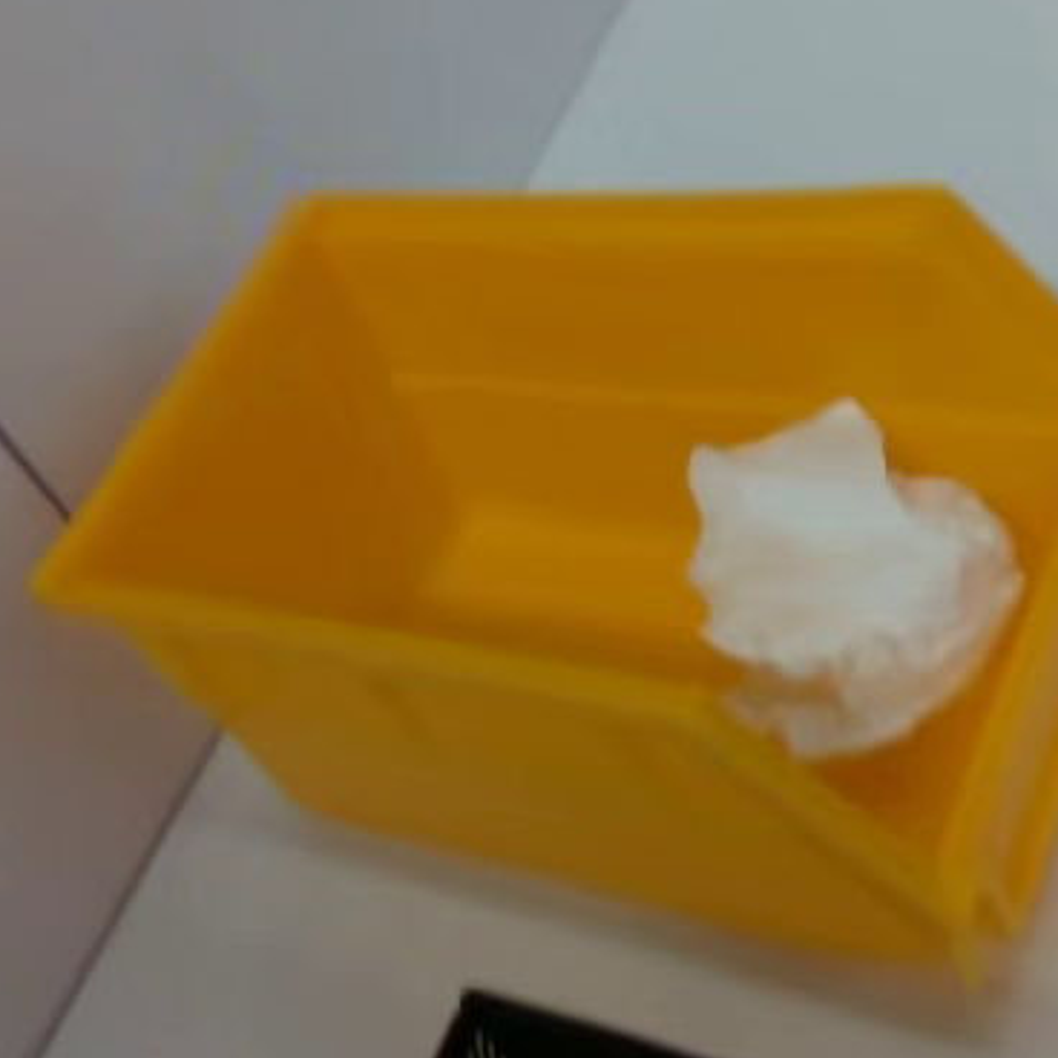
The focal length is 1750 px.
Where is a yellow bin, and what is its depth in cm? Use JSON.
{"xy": [398, 527], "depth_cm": 51.7}
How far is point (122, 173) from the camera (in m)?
0.49
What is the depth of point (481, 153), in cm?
63.7
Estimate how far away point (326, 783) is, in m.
0.46
